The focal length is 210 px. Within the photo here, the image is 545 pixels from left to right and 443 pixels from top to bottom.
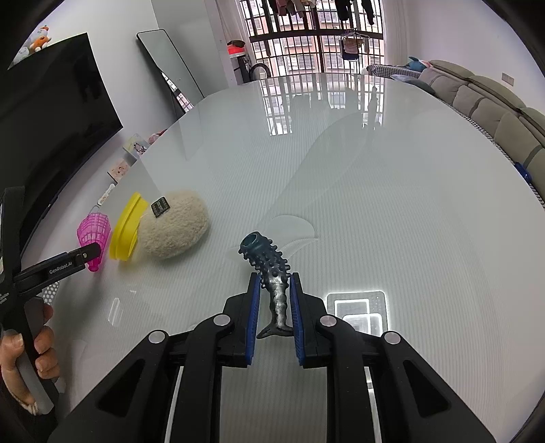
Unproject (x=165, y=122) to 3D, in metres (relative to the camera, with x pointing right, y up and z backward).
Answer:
(-0.954, 0.963, -1.491)

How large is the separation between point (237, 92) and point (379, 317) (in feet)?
2.472

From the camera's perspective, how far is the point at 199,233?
0.572 ft

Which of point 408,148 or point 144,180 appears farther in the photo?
point 144,180

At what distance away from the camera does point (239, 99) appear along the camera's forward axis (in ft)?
1.712

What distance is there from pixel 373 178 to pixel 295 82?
1.936 ft

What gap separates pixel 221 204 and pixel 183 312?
0.119 metres

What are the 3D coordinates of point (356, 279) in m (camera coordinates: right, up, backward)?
(0.060, -0.034, -0.140)

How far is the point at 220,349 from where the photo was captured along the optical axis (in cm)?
6.4

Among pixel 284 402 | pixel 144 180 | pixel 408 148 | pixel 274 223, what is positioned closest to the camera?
pixel 284 402

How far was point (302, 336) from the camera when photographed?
71 mm

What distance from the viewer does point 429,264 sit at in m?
0.132

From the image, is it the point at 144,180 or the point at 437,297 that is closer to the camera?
the point at 437,297

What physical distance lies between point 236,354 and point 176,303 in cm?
11.3

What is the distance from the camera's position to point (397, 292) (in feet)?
0.414

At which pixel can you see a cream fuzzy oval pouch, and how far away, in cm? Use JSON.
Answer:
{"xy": [173, 226], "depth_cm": 15.8}

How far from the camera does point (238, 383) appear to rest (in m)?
0.108

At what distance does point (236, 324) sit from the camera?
77 mm
